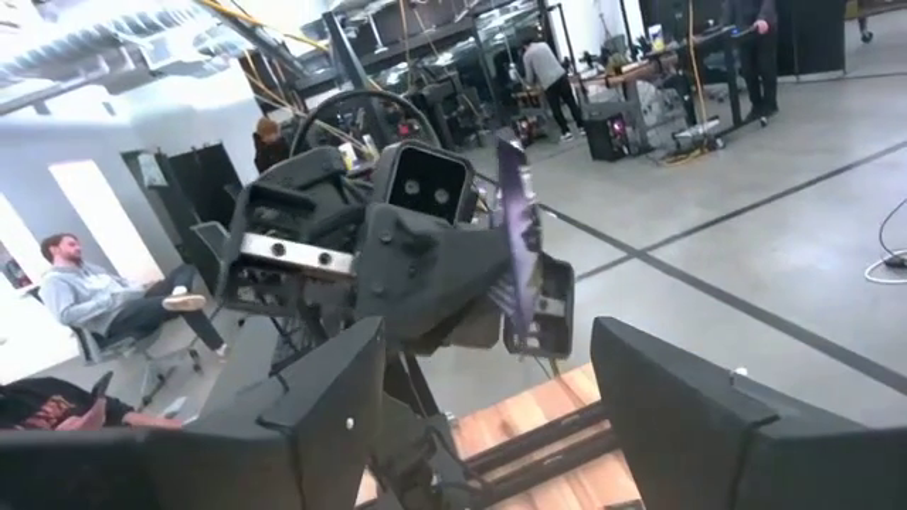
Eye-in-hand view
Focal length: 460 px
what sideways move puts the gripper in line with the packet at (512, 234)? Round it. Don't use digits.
one centimetre to the right
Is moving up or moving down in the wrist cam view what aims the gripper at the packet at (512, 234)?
up
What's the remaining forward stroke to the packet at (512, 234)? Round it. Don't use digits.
four centimetres
